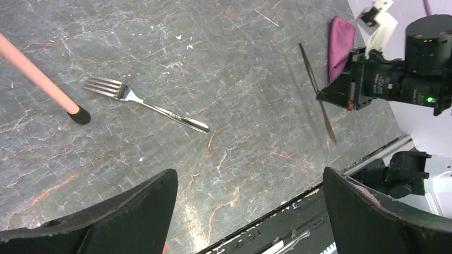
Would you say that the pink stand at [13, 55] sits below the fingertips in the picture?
No.
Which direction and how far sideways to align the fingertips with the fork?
19.9cm left.
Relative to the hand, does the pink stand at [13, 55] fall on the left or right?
Left.
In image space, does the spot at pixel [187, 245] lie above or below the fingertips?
Below.
